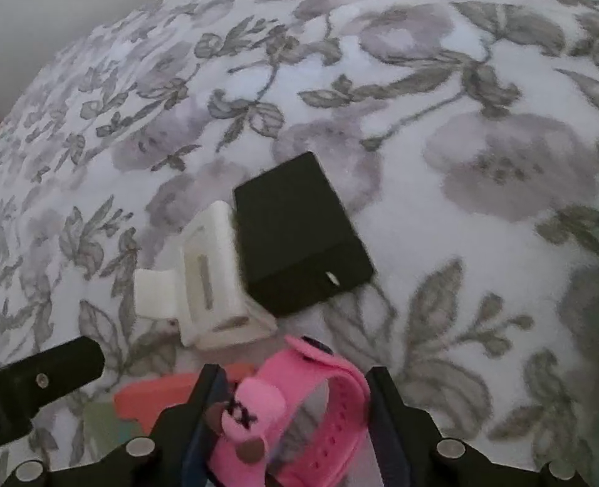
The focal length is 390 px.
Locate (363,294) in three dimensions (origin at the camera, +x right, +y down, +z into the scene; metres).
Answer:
(0.024, 0.019, 0.142)

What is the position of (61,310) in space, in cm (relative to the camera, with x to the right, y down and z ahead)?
(-15.1, 4.0, 20.9)

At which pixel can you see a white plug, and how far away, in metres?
[215,283], 0.135 metres

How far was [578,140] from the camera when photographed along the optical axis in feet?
0.43

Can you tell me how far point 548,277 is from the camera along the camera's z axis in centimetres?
11.7

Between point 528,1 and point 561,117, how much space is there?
0.11 metres

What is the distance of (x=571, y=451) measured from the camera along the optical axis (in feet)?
0.29

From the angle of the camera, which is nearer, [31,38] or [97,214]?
[97,214]

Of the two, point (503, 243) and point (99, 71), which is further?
point (99, 71)

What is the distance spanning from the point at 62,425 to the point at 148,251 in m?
0.11

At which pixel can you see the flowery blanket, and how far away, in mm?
[472, 83], 166 mm

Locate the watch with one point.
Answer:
(284,434)

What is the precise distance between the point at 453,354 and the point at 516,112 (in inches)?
4.45

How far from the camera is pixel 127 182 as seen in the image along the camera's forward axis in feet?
0.78

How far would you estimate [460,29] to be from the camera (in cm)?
17.7

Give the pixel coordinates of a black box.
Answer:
(300, 242)

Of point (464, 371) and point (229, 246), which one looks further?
point (229, 246)

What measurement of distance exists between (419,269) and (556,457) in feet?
0.28

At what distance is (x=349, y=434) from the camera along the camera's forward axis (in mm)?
103

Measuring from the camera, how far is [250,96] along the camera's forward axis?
21.9 cm

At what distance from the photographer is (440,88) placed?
0.17 m
